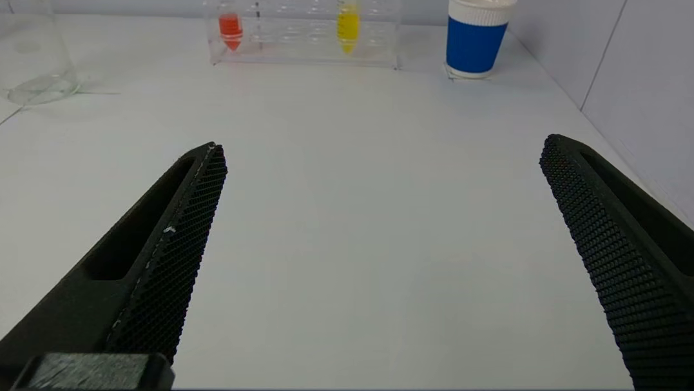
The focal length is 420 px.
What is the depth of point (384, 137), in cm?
40.3
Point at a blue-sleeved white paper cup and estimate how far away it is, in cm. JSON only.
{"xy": [481, 6], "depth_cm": 45.3}
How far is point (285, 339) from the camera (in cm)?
23.3
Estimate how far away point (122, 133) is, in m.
0.393
